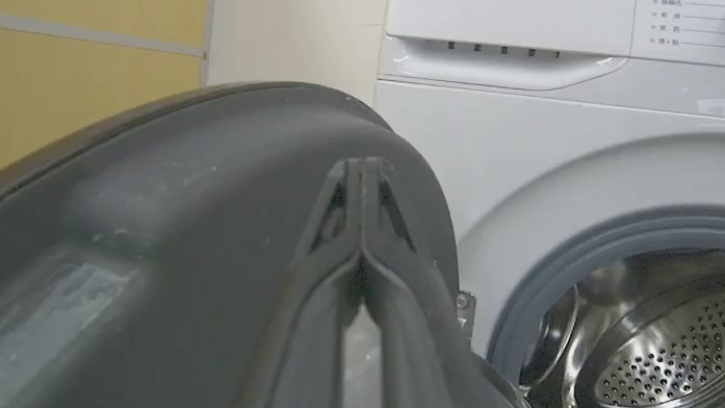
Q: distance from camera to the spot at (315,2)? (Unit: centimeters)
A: 99.4 cm
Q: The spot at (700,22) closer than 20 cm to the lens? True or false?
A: False
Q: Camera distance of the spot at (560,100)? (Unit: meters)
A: 0.409 m
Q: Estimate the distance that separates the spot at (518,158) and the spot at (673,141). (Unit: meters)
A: 0.122 m
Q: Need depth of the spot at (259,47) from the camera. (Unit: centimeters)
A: 104.2 cm
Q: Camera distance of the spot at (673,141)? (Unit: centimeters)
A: 39.7 cm
